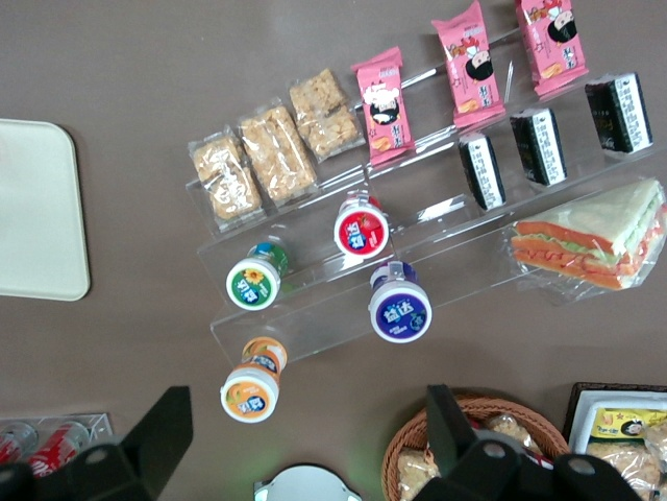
Would you say the spot at (157, 201) sits under 30 cm away from the camera?
1: No
2: Yes
1: No
Would you say the spot at (350, 437) sits under 160 cm away from the camera?
1: Yes
2: No
1: Yes
Would you say the spot at (619, 62) sits under 30 cm away from the camera?
1: Yes
2: No
2: No
Would you say the spot at (183, 334) sits under 30 cm away from the camera?
1: Yes
2: No
2: No
Would you say the spot at (429, 125) sits under 70 cm away from the camera?
1: Yes
2: No
1: Yes
